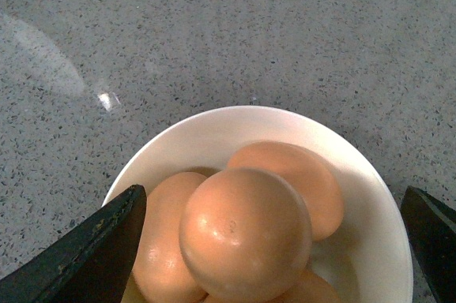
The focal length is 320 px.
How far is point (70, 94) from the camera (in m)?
0.21
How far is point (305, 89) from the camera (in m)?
0.21
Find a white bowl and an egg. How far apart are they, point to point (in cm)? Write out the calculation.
White bowl: pixel (205, 140), depth ≈ 14.5 cm
Egg: pixel (245, 228), depth ≈ 8.4 cm
Offset across the image ≈ 2.7 cm
Depth offset = 14.5 - 8.4 = 6.1 cm
Straight-line distance = √(offset across the image² + depth offset²) = √(2.7² + 6.1²) = 6.7 cm
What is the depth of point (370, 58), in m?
0.23
